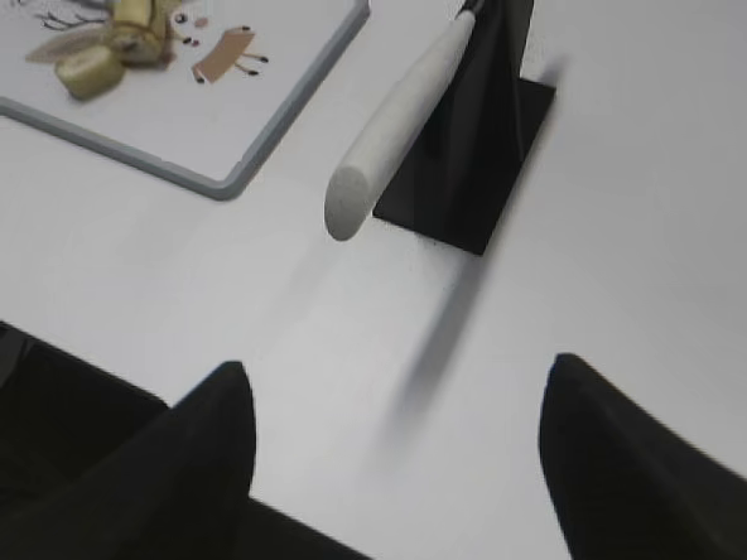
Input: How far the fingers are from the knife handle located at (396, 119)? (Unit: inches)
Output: 6.5 inches
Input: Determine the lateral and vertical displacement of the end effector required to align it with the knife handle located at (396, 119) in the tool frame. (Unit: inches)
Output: 0.1 inches to the right / 1.1 inches up
